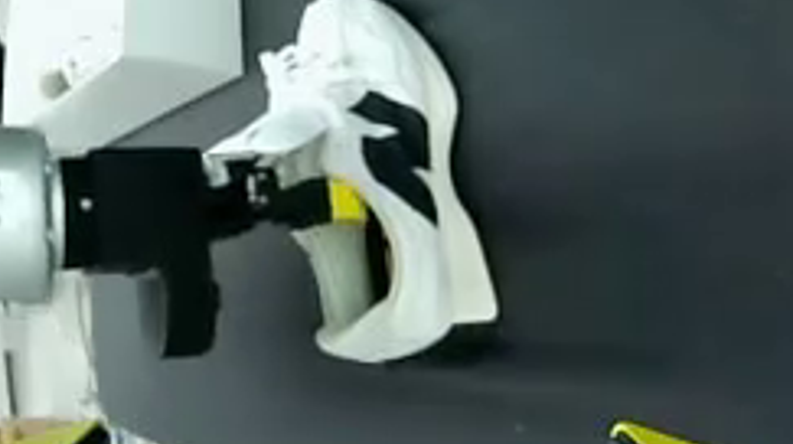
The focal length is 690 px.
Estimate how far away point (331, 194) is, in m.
0.422
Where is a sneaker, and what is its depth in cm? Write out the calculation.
Pixel: (363, 106)
Edges: (293, 47), (449, 330)
Apparent span = sqrt((449 - 293)^2 + (330 - 47)^2) = 323 px
Physical span: about 22.7 cm
Distance = focal length * physical span / apparent span = 690 * 22.7 / 323 = 48.5 cm
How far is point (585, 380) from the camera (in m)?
0.416
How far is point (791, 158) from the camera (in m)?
0.333
